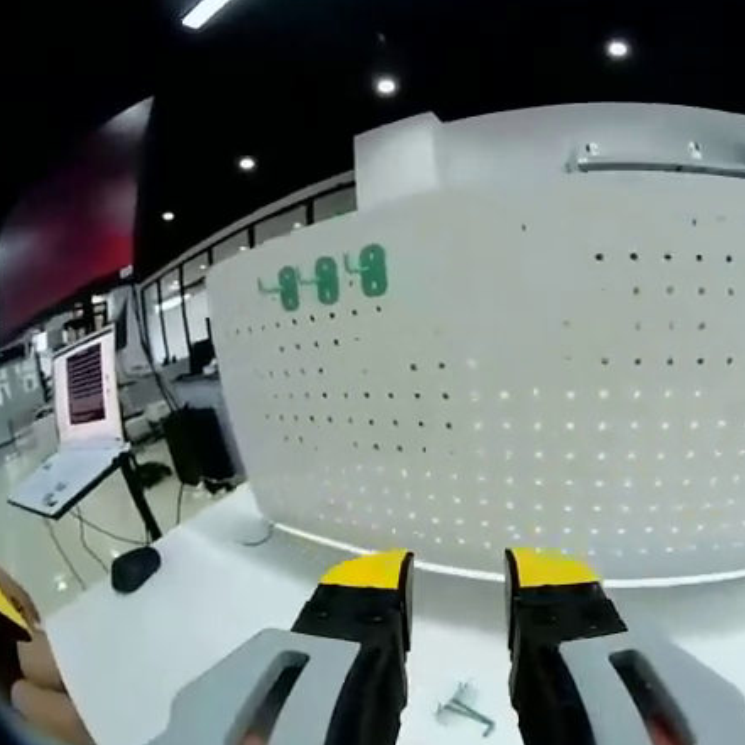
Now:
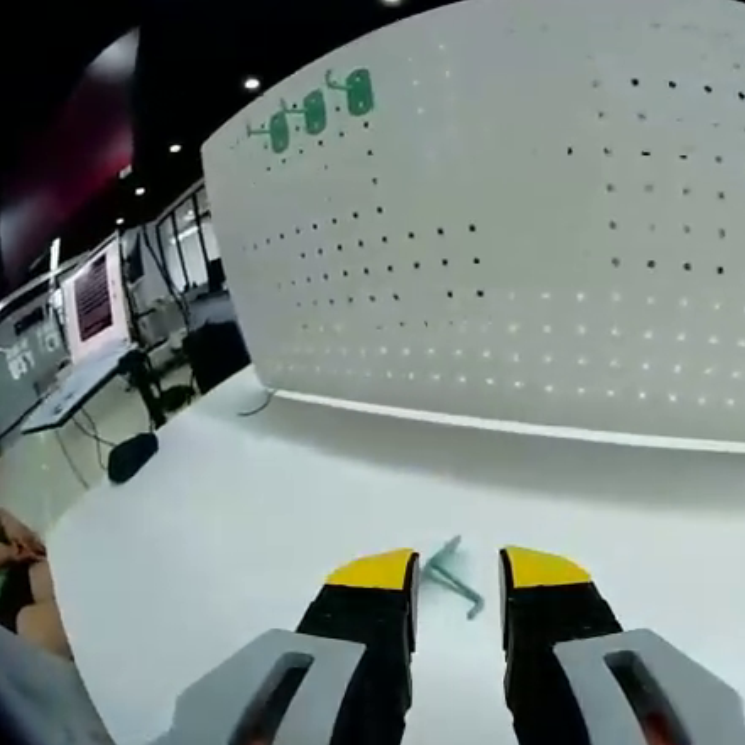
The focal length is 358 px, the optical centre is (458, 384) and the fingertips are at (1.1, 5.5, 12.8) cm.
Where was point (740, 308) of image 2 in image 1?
[711, 452]
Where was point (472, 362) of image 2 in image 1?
[469, 510]
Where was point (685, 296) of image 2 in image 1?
[662, 449]
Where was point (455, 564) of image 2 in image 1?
[468, 698]
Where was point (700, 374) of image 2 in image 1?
[673, 510]
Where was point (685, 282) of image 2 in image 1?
[663, 437]
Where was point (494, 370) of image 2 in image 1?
[489, 515]
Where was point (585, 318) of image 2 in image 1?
[573, 473]
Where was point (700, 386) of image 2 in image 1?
[673, 519]
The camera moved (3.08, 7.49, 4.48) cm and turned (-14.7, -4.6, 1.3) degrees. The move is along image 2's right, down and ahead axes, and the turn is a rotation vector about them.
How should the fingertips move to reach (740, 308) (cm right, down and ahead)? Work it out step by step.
In image 1: (711, 452)
Lens distortion: too large to triangulate
Estimated depth ≈ 19.0 cm
Right of the camera ≈ 19.9 cm
Down from the camera ≈ -5.4 cm
Offset = (right, down, depth) − fingertips = (19.9, -5.4, 19.0) − (1.1, 5.5, 12.8) = (18.8, -10.9, 6.2) cm
Between the fingers? no
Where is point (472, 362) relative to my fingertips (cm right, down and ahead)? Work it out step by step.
In image 1: (469, 510)
Lens distortion: too large to triangulate
Estimated depth ≈ 30.3 cm
Right of the camera = (x − centre x) × depth / focal length = (472 − 458) × 30.3 / 358 = 1.2 cm
Down from the camera = (y − centre y) × depth / focal length = (362 − 384) × 30.3 / 358 = -1.9 cm
Offset = (right, down, depth) − fingertips = (1.2, -1.9, 30.3) − (1.1, 5.5, 12.8) = (0.1, -7.4, 17.5) cm
Between the fingers? no
